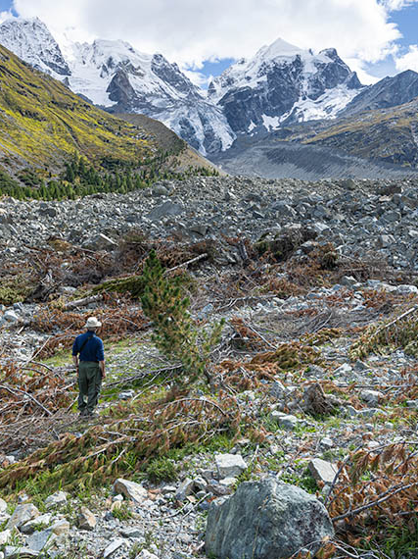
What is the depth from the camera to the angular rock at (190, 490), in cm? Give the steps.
Opposite edges: (175, 496), (206, 484)
True size parallel to the image plane ≈ 29.3 cm
Size in pixels = √((206 - 175)² + (496 - 484)²) = 33 px
Focal length ≈ 410 px
Depth = focal length · true size / size in pixels = 410 · 29.3 / 33 = 364.0 cm
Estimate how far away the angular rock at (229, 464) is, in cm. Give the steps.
Opposite edges: (215, 465), (247, 465)
True size parallel to the image plane ≈ 29.0 cm
Size in pixels = 247 - 215 = 32 px
Depth = focal length · true size / size in pixels = 410 · 29.0 / 32 = 371.6 cm
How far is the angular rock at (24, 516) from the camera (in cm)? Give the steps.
Opposite edges: (5, 527), (37, 508)
True size parallel to the image plane ≈ 29.7 cm
Size in pixels = √((37 - 5)² + (527 - 508)²) = 37 px
Depth = focal length · true size / size in pixels = 410 · 29.7 / 37 = 329.1 cm
